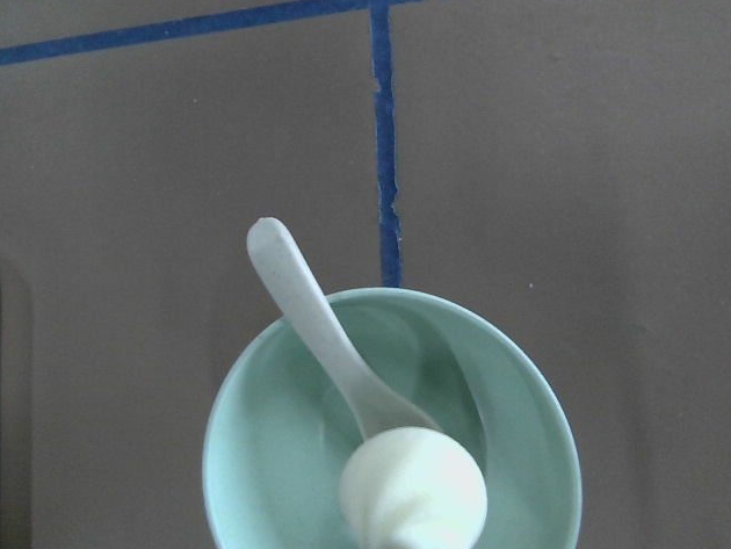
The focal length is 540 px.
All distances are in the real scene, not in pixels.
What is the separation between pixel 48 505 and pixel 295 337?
180 millimetres

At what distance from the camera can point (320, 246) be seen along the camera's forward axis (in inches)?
10.27

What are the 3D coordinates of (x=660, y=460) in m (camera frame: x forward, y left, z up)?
(0.226, -0.125, -0.079)

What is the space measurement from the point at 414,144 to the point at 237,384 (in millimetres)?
136

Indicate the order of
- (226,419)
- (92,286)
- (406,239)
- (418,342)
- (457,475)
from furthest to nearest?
1. (92,286)
2. (406,239)
3. (418,342)
4. (226,419)
5. (457,475)

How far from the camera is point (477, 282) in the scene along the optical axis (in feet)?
0.804

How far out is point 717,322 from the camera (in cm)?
22.5

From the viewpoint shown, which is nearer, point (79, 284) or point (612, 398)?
point (612, 398)

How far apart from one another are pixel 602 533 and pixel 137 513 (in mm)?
221

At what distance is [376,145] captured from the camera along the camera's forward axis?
25.8 cm

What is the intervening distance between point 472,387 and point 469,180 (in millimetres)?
94

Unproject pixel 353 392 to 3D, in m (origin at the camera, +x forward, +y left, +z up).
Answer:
(0.235, 0.005, -0.052)

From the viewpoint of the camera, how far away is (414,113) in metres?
0.255

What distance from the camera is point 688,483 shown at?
22.4cm

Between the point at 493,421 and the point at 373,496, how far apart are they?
0.225 ft

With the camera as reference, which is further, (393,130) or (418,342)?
(393,130)

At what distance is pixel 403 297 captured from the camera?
194 millimetres

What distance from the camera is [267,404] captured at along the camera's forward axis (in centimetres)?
22.3

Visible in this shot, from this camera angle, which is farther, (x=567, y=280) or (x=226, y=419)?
(x=567, y=280)

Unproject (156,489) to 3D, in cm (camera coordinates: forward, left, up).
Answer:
(27.1, 10.5, -10.8)

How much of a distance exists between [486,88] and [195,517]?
0.250 m

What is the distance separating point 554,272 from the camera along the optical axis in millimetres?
239

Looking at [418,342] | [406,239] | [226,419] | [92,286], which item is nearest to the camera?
[226,419]
